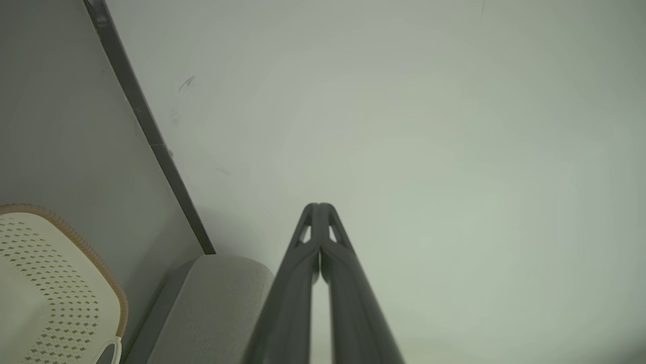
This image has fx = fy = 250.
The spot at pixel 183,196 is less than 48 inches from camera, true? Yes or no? yes
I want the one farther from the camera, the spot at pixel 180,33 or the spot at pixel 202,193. the spot at pixel 202,193
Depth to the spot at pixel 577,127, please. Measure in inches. 28.2 inches
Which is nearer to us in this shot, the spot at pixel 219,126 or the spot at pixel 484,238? the spot at pixel 219,126
